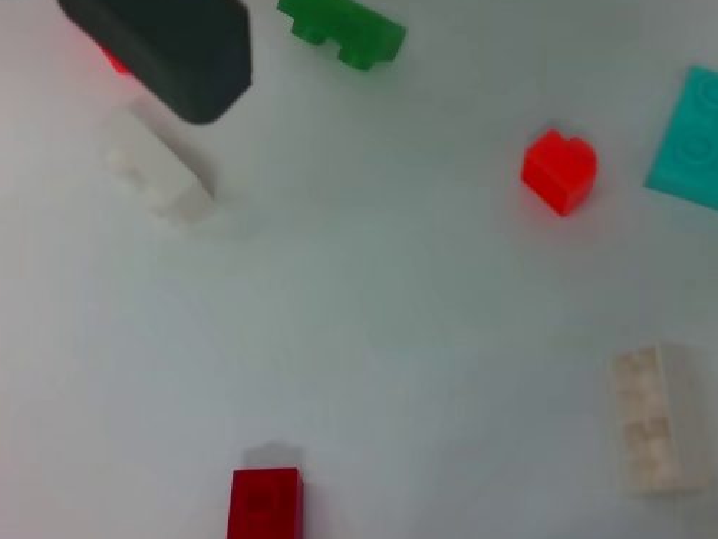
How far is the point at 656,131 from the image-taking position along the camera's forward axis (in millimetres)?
225

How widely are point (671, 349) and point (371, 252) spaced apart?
0.076m

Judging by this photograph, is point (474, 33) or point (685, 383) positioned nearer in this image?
point (685, 383)

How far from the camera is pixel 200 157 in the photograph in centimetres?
23.6

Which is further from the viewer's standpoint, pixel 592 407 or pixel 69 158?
pixel 69 158

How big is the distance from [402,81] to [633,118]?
0.062 meters

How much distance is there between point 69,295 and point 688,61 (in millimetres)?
173

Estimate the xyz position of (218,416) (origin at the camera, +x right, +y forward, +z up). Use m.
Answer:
(-0.034, 0.214, -0.036)

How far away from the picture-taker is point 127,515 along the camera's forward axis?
20.8 centimetres

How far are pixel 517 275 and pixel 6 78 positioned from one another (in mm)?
154

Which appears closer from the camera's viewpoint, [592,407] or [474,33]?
[592,407]

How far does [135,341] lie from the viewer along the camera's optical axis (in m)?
0.222

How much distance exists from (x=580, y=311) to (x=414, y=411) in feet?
0.156

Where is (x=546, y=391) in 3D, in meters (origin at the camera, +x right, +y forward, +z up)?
(0.045, 0.207, -0.029)

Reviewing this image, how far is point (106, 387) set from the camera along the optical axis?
0.219 meters

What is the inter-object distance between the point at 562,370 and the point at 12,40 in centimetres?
18.0

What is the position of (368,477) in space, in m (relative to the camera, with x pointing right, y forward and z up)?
(0.002, 0.205, -0.049)

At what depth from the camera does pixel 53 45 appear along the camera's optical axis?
252 mm

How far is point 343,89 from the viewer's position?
0.781 ft

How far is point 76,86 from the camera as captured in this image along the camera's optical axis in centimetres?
24.7

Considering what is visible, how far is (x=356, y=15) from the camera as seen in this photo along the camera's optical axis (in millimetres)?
234
